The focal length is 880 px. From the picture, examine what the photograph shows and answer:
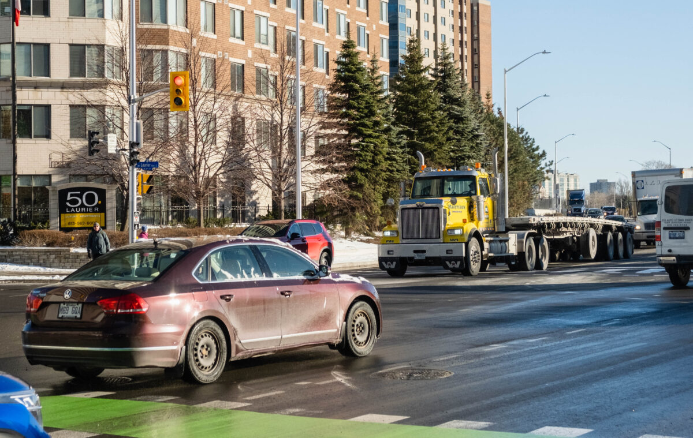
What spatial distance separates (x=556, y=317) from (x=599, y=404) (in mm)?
7349

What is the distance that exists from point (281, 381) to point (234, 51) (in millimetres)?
45754

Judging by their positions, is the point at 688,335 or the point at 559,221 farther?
the point at 559,221

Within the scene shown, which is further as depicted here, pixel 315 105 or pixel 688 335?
pixel 315 105

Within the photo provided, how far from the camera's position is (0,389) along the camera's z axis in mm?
4566

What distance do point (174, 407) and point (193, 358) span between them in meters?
0.96

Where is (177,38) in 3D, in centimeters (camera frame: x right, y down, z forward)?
(-935, -998, 4869)

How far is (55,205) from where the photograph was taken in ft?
120

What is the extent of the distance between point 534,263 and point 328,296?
19812mm

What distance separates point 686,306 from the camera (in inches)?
659

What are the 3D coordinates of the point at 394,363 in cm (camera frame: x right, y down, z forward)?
(58, 175, 1065)

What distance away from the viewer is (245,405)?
325 inches

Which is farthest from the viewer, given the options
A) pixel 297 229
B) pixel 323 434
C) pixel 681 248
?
pixel 297 229

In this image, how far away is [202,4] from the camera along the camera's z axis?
168 feet

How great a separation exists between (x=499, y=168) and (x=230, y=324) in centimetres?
7067

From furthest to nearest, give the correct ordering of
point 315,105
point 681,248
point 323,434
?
1. point 315,105
2. point 681,248
3. point 323,434

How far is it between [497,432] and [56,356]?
4.51 metres

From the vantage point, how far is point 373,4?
7075cm

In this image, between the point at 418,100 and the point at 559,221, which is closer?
the point at 559,221

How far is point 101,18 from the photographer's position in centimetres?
4659

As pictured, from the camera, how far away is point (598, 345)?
11.7 m

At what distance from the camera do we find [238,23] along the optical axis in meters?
53.9

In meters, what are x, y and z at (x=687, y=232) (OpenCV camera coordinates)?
(7.82, 0.32, 20.16)
